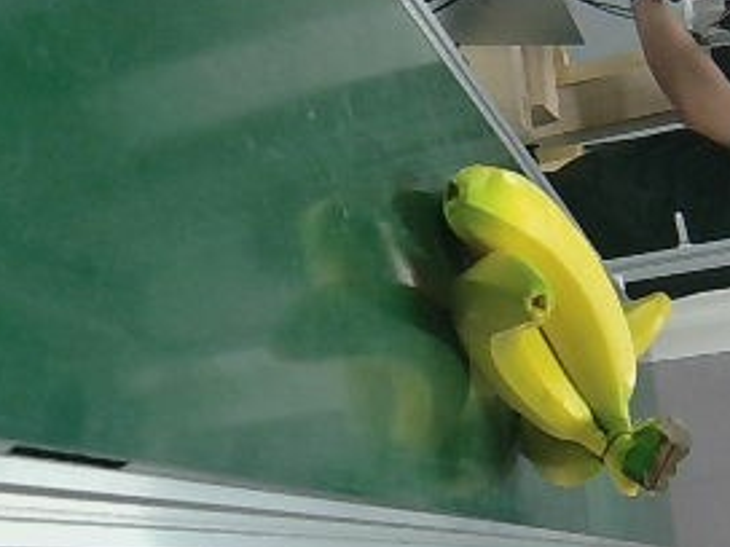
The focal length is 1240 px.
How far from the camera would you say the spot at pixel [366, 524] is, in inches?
It's 17.8 in away.
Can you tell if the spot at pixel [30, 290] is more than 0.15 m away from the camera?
Yes.
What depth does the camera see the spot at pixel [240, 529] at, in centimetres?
It's about 34.4 cm away.
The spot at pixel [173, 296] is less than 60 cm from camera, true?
Yes.
